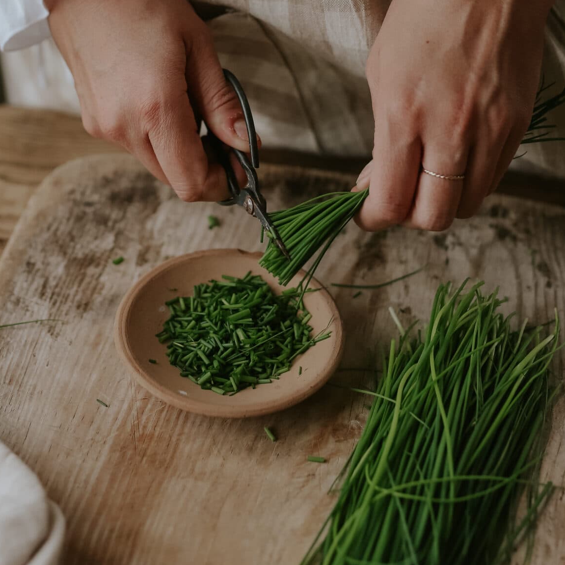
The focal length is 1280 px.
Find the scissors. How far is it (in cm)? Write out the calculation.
Pixel: (249, 167)
Edge pixels: (224, 68), (286, 257)
Size in pixels = sqrt((286 - 224)**2 + (257 - 68)**2) = 199 px
Physical size ~ 10.0 cm
Distance from the camera = focal length * physical size / size in pixels = 1280 * 10.0 / 199 = 64.3 cm
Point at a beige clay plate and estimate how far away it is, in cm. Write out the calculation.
Pixel: (183, 390)
Edge pixels: (116, 315), (336, 365)
Size in pixels = sqrt((336 - 116)**2 + (365 - 315)**2) = 226 px
Physical size ~ 10.9 cm
Distance from the camera = focal length * physical size / size in pixels = 1280 * 10.9 / 226 = 61.7 cm
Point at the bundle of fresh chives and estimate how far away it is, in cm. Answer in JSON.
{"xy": [344, 204], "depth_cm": 63.6}
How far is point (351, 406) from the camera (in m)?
0.601
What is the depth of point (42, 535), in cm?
52.2
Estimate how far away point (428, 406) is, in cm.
58.1
